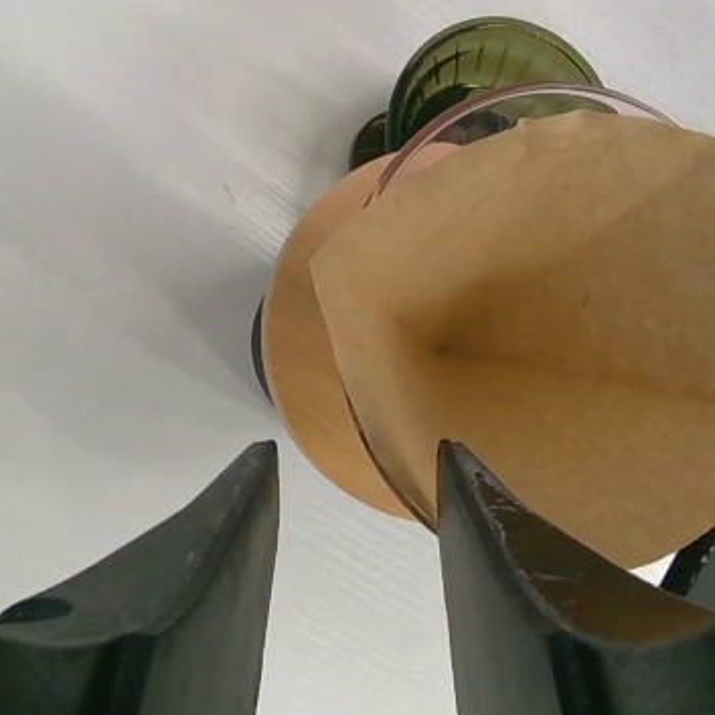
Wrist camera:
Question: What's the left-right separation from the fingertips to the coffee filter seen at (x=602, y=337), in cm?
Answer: Right: 6.2 cm

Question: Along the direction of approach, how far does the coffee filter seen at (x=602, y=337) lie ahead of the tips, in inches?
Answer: Around 2.0 in

